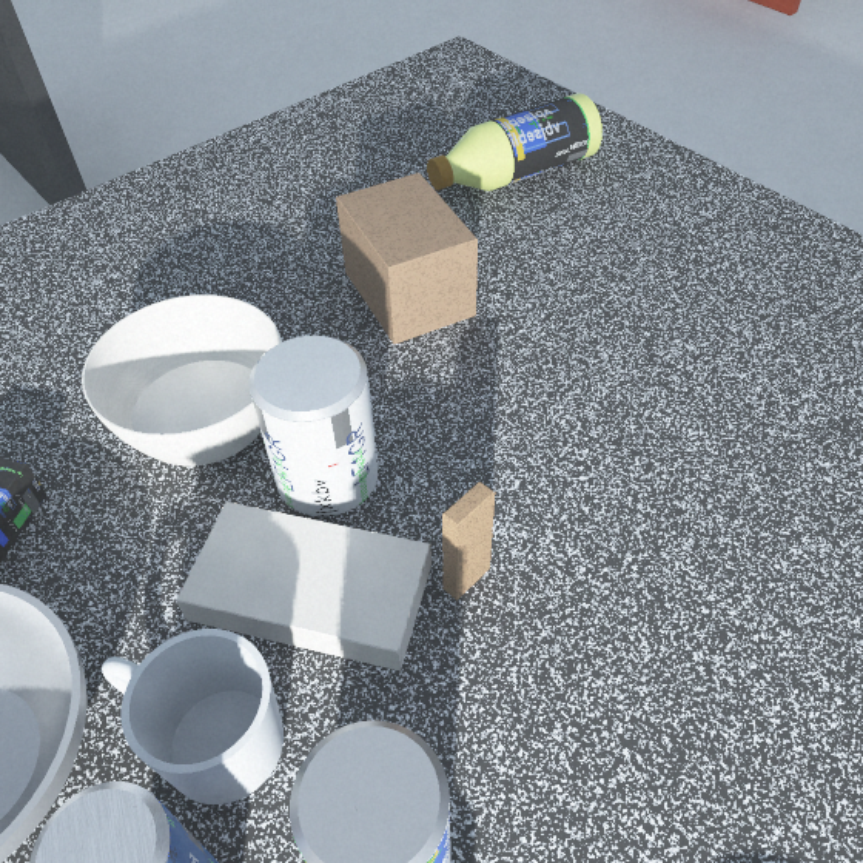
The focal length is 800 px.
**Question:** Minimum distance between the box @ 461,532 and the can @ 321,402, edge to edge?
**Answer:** Approximately 8.6 centimeters

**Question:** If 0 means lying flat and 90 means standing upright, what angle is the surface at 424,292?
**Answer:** Approximately 90 degrees

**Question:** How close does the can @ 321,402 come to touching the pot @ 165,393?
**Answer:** Approximately 1.2 centimeters

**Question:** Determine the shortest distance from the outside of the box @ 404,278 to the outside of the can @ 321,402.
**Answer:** Approximately 10.7 centimeters

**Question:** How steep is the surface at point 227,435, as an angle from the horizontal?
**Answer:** Approximately 76 degrees

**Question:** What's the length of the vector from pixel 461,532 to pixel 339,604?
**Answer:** Approximately 9.1 centimeters

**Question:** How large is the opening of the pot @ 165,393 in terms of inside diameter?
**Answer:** Approximately 14.0 centimeters

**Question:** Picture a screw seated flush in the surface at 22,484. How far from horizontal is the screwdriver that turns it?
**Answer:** Approximately 1 degree

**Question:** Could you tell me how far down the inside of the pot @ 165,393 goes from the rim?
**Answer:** Approximately 5.4 centimeters

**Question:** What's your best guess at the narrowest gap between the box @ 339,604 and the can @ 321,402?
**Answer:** Approximately 1.6 centimeters

